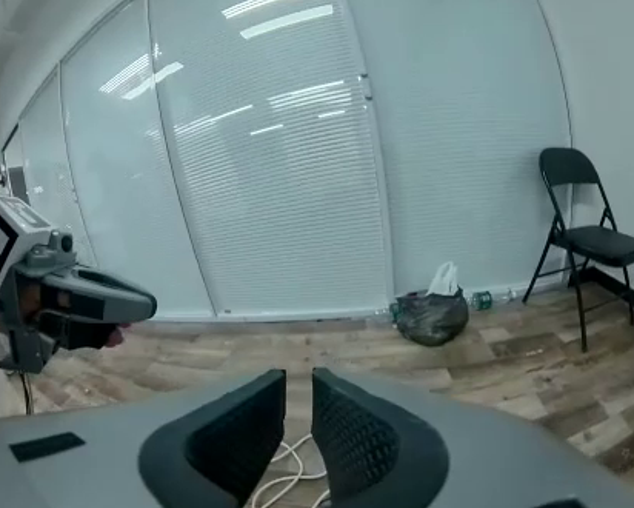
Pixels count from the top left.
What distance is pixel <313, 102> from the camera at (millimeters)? 971 millimeters.
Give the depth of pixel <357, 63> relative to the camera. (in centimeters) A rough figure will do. 89 centimeters.
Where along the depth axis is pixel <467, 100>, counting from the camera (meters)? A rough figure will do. 0.88 meters.
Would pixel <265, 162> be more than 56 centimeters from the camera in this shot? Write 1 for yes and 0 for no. 1
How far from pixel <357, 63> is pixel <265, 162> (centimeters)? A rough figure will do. 64 centimeters.
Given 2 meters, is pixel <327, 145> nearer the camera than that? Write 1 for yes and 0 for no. 1
